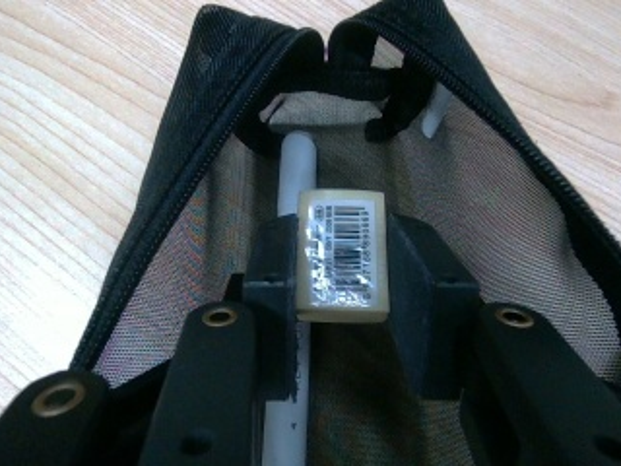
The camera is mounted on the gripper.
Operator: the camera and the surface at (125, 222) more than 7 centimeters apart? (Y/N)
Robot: Y
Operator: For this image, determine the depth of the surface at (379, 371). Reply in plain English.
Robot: 13.4 centimeters, roughly.
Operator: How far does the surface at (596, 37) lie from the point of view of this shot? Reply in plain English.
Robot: About 16.9 centimeters from the camera.
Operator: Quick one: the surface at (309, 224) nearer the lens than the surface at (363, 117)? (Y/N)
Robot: Y
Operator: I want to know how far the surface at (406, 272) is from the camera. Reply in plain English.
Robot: I'd estimate 8.5 centimeters.
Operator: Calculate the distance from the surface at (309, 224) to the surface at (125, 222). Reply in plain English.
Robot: Close to 8.5 centimeters.
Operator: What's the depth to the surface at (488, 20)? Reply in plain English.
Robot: The surface at (488, 20) sits about 17.3 centimeters away.
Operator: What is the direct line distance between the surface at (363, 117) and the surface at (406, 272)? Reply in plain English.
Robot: Roughly 9.2 centimeters.
